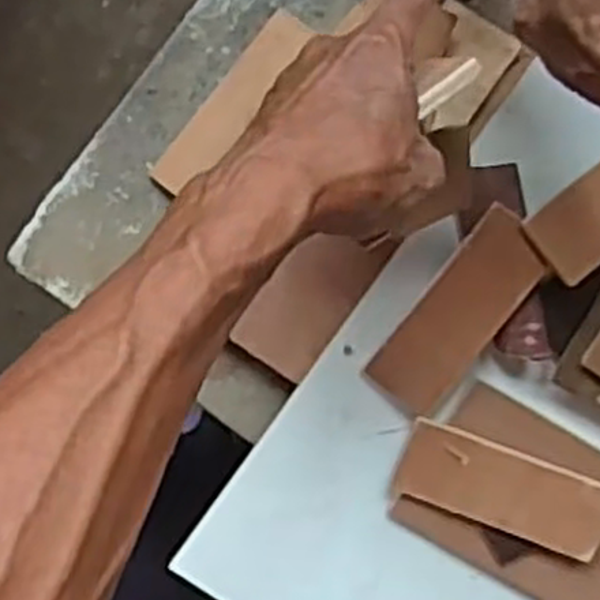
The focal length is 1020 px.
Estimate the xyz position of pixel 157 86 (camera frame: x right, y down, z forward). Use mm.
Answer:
(-76, -114, 529)

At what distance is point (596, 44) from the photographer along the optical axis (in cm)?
36.4

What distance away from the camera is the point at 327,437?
55.3 cm

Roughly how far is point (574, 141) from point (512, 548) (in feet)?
0.705

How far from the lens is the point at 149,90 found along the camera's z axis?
20.84 inches

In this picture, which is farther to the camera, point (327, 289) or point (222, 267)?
point (327, 289)

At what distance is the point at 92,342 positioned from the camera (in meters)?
0.309

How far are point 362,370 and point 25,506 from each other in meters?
0.286

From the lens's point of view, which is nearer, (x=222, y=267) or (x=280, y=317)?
(x=222, y=267)

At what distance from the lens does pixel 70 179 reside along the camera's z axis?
1.756 feet

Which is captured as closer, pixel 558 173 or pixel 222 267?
pixel 222 267

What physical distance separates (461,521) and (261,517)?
0.346 feet

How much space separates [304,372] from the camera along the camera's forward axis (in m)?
0.544

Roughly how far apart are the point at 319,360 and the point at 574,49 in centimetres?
22.7

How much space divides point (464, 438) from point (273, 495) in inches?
4.19

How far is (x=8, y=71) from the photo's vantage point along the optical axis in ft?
3.505

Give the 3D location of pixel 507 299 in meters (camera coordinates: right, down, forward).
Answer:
(0.102, -0.001, 0.514)

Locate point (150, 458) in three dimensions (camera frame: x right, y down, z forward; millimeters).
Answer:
(-46, 48, 311)

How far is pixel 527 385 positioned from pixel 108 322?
293 mm

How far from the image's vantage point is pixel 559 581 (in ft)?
1.871

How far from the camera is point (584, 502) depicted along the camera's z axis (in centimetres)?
54.8
